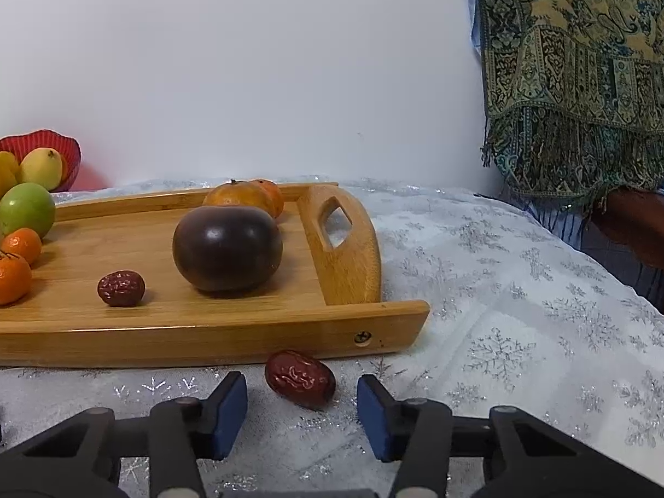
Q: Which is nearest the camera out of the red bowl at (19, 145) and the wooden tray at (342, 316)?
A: the wooden tray
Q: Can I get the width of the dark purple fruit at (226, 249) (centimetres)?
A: 6 cm
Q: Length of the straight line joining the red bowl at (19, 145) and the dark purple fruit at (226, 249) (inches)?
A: 26 in
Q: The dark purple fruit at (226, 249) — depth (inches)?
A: 8 in
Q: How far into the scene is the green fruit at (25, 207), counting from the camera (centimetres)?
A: 30 cm
